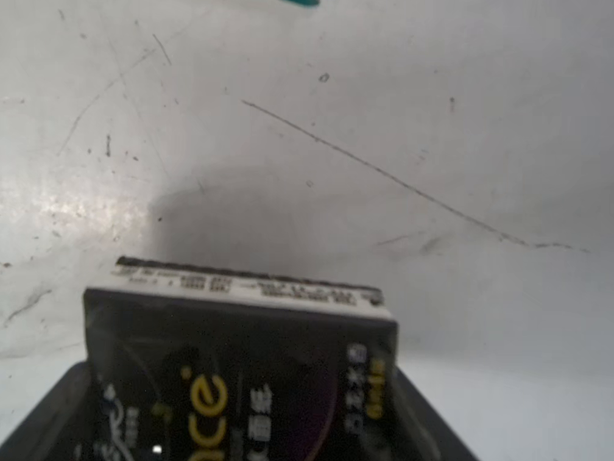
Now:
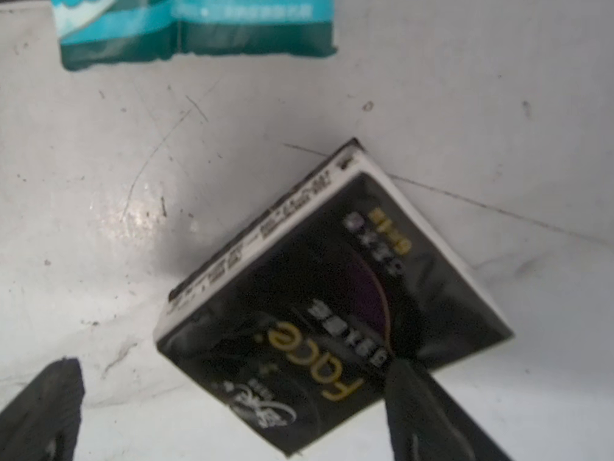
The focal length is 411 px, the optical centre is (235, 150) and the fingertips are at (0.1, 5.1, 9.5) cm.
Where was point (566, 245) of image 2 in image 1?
[463, 229]
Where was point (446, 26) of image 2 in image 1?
[401, 17]
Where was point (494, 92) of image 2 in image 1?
[430, 85]
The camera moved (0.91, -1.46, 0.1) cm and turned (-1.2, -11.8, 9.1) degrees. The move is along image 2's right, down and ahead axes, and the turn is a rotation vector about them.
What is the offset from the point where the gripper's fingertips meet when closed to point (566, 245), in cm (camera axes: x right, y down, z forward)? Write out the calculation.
Same point in image 1: (463, 229)
Lens distortion: small
Without the rotation = (463, 229) rotated by (1.2, 11.8, -9.1) degrees = (600, 182)
Shift in y = 182 - 245 = -63 px
Pixels from centre = 182 - 150 = 32 px
Depth = (focal length · move down - pixels from centre · move ahead) / shift = (411 · (-1.46) - 32 · 0.1) / (-63) = (-600.06 - 3.2) / (-63) = -603.26 / (-63) = 9.6 cm
Right of the camera = (x - centre x) · depth / focal length = (566 - 235) · 9.6 / 411 = 7.7 cm
Down from the camera = (y - centre y) · depth / focal length = (245 - 150) · 9.6 / 411 = 2.2 cm
Offset = (right, down, depth) - fingertips = (7.7, 2.2, 9.6) - (0.1, 5.1, 9.5) = (7.6, -2.9, 0.1) cm
If I closed now, would that point be between the fingertips? no
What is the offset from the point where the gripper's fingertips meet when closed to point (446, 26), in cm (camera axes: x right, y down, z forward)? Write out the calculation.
Same point in image 1: (401, 17)
Lens distortion: small
Without the rotation = (401, 17) rotated by (1.2, 11.8, -9.1) degrees = (484, -43)
Shift in y = -43 - 26 = -69 px
Pixels from centre = -43 - 150 = -193 px
Depth = (focal length · move down - pixels from centre · move ahead) / shift = (411 · (-1.46) - (-193) · 0.1) / (-69) = (-600.06 - (-19.3)) / (-69) = -580.76 / (-69) = 8.4 cm
Right of the camera = (x - centre x) · depth / focal length = (446 - 235) · 8.4 / 411 = 4.3 cm
Down from the camera = (y - centre y) · depth / focal length = (26 - 150) · 8.4 / 411 = -2.5 cm
Offset = (right, down, depth) - fingertips = (4.3, -2.5, 8.4) - (0.1, 5.1, 9.5) = (4.2, -7.6, -1.1) cm
If I closed now, would that point be between the fingertips? no
